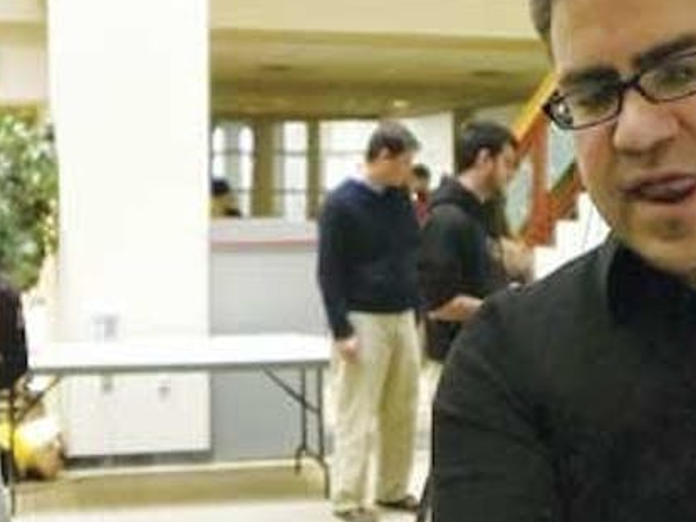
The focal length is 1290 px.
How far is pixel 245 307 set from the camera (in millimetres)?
7441

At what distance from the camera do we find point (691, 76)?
102 cm

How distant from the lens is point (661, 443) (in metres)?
0.99

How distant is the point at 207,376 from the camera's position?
22.6 feet

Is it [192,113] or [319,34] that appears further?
[319,34]

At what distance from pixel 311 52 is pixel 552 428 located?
412 inches

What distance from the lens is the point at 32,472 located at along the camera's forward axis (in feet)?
21.7

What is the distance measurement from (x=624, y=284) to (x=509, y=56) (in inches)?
416

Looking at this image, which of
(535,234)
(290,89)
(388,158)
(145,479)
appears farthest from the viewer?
(290,89)

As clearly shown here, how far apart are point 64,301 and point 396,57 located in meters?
5.57

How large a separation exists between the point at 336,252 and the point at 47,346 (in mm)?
1855

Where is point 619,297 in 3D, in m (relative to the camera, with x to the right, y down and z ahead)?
(0.23, 0.03, 1.07)

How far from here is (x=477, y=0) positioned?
10113mm

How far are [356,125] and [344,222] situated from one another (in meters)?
11.8

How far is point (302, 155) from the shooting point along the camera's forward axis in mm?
17299

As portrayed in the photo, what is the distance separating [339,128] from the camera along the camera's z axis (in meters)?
17.2

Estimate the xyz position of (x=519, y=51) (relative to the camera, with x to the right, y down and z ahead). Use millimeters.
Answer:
(1431, -1739, 10881)

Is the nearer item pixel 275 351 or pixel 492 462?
pixel 492 462

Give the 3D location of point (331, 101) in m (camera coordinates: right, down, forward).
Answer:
(-0.19, -1.91, 15.79)

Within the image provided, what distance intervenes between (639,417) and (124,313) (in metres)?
5.95

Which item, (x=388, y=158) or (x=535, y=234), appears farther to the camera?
(x=535, y=234)

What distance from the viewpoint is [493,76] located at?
13.3 m

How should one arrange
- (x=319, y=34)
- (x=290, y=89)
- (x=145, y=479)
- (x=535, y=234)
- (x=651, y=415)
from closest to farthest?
(x=651, y=415) < (x=145, y=479) < (x=535, y=234) < (x=319, y=34) < (x=290, y=89)
